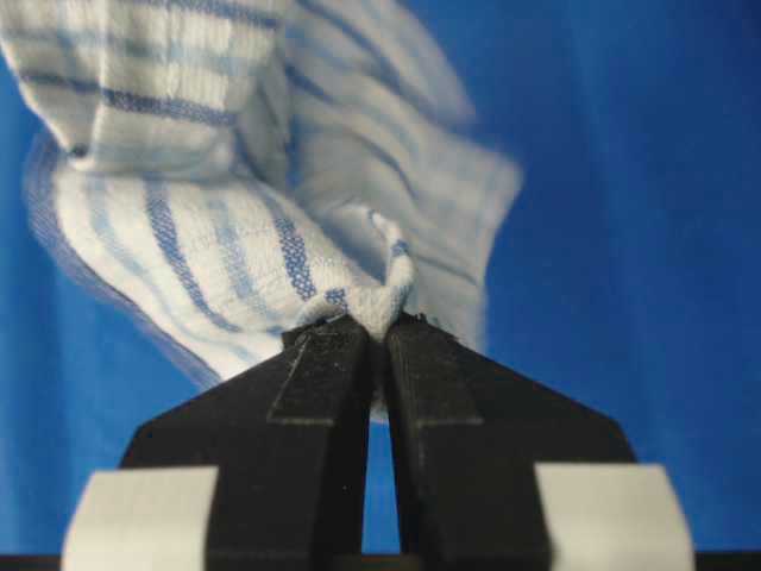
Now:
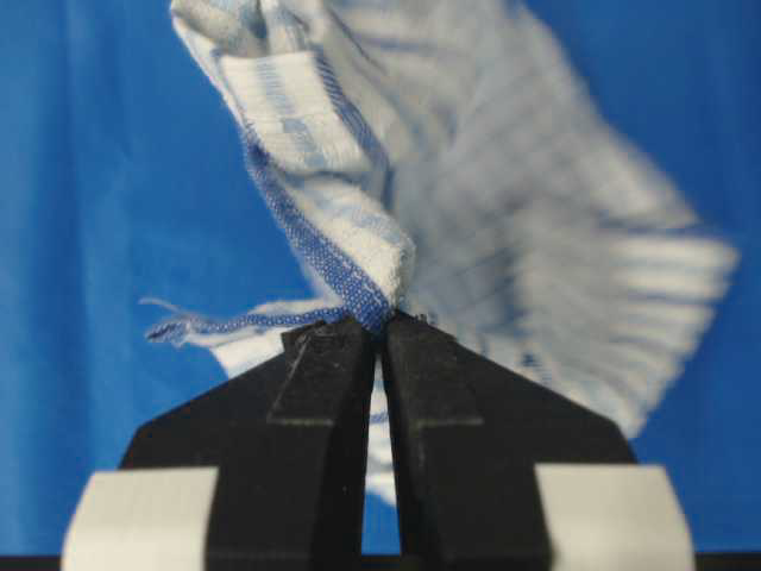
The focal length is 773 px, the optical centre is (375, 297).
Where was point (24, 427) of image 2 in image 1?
[17, 395]
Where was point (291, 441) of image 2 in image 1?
on the gripper
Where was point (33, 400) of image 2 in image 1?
[24, 372]
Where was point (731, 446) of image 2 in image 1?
[588, 381]
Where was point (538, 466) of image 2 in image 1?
on the gripper
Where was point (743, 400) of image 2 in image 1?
[596, 344]
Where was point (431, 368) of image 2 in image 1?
on the gripper
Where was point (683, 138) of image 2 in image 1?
[541, 140]
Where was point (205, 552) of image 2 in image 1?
on the gripper
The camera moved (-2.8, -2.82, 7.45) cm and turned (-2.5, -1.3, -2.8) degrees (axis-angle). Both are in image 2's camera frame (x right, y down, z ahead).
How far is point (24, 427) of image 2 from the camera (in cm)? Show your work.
Match in image 1: (17, 395)
Lens distortion: small
Without the rotation = (17, 395) rotated by (2.5, 1.3, 2.8) degrees = (36, 343)
Shift in y = 343 - 427 = -84 px
Pixels from centre = 343 - 297 = 46 px
Depth = (focal length × move down - pixels from centre × move ahead) / shift = (773 × (-2.82) - 46 × 7.45) / (-84) = (-2179.86 - 342.7) / (-84) = -2522.56 / (-84) = 30.0 cm
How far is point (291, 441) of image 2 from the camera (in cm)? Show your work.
Match in image 1: it moves with the camera, so can't triangulate
Depth by eye ≈ 8.3 cm
